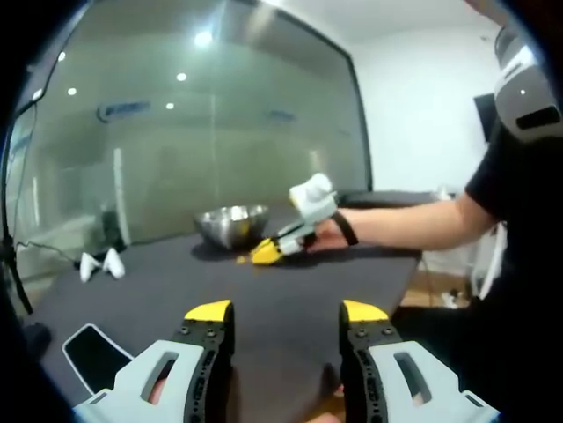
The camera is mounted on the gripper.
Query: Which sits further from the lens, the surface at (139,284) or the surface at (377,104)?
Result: the surface at (377,104)
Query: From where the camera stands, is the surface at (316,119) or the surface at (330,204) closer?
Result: the surface at (330,204)
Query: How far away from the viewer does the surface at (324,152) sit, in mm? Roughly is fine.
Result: 1174 millimeters
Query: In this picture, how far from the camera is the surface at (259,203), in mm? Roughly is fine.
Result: 896 millimeters
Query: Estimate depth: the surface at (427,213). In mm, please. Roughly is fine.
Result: 273 millimeters
